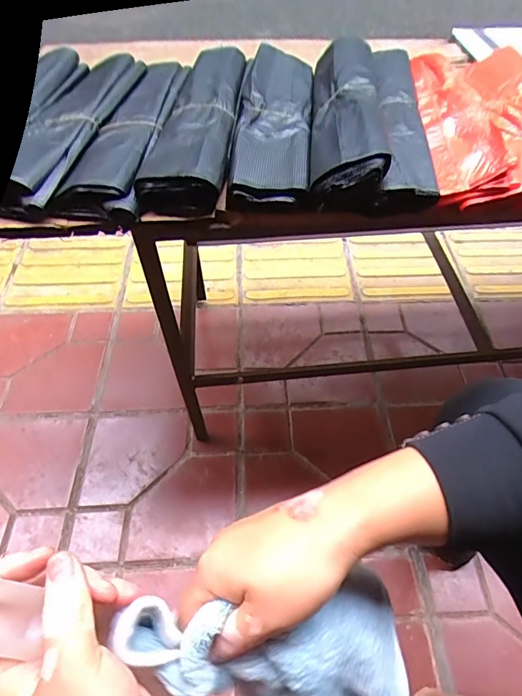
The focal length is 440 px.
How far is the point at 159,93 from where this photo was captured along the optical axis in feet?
1.97

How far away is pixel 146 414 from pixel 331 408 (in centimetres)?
39.8

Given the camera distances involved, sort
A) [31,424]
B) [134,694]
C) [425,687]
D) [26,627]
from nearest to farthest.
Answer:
[134,694]
[26,627]
[425,687]
[31,424]

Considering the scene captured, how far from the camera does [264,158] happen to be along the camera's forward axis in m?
0.48

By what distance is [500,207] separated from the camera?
0.51m

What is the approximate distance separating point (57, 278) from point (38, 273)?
61 mm

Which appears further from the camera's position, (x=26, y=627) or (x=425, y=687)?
(x=425, y=687)

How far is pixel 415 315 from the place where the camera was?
1142mm

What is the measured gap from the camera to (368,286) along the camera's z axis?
1.19 m

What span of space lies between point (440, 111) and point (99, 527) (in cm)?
84.9

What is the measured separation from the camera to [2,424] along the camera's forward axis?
95.2 cm

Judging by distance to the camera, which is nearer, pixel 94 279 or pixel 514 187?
pixel 514 187

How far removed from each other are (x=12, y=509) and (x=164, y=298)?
0.55 meters

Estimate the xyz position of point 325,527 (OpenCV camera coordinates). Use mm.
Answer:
(39, 108, 260)

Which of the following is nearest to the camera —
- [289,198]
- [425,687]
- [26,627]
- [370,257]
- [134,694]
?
[134,694]

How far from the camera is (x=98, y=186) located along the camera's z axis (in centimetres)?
46.1

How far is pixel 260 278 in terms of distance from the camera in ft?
3.96

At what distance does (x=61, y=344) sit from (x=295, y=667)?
0.98 meters

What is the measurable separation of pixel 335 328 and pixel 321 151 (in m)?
0.66

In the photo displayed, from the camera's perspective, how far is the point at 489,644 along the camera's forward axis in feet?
2.22

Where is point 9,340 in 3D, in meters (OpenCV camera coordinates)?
(-0.601, -0.016, 1.094)

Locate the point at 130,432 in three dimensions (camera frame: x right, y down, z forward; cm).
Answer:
(-27.0, 17.7, 92.9)

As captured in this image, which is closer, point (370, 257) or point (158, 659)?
point (158, 659)
